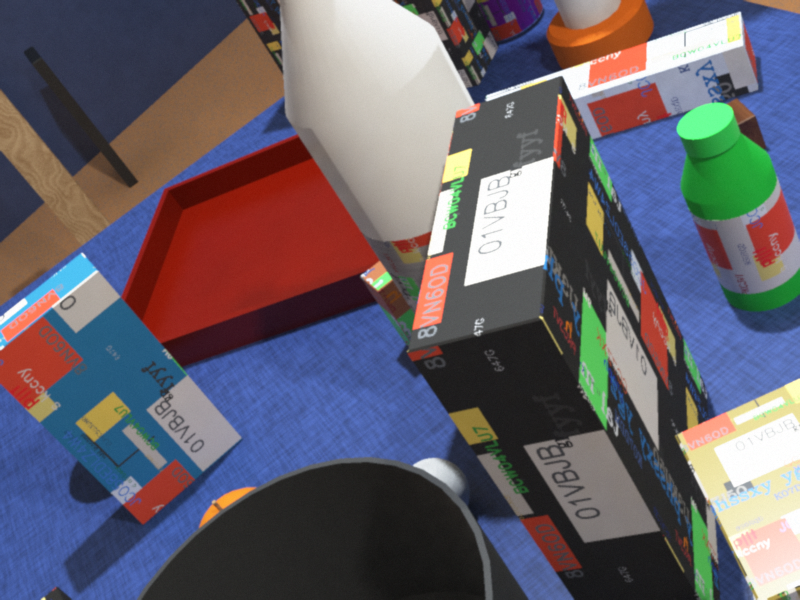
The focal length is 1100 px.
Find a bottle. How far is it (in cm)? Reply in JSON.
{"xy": [739, 211], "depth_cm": 59.5}
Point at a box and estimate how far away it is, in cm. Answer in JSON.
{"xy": [564, 353], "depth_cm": 39.7}
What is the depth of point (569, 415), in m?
0.41
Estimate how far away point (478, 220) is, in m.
0.44
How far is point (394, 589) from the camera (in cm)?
60.4
